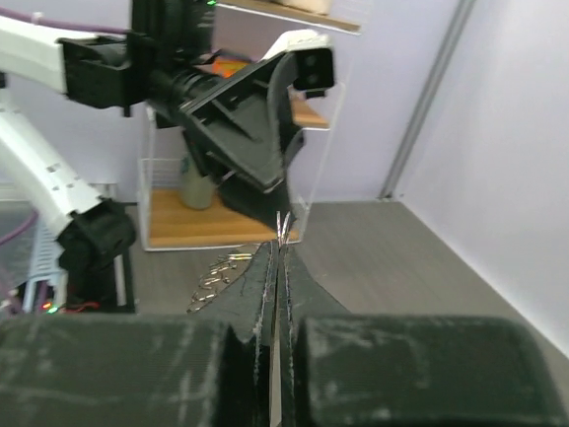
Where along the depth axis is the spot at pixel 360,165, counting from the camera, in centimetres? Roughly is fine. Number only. 101
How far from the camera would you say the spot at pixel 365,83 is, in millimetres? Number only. 878
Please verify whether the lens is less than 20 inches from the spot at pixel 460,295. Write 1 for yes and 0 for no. 0
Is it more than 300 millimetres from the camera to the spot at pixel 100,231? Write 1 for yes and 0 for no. 1
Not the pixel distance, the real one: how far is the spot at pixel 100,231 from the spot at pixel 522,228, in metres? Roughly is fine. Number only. 0.77
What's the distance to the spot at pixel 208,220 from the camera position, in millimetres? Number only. 755
